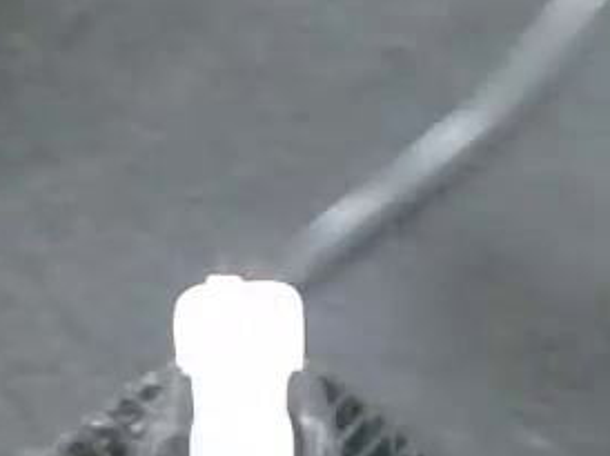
> Need depth of pixel (243, 214) from the camera.
Around 17.8 cm
> Need depth of pixel (359, 348) from the camera.
Around 18.7 cm
> Need depth of pixel (335, 454) from the camera.
Around 11.1 cm
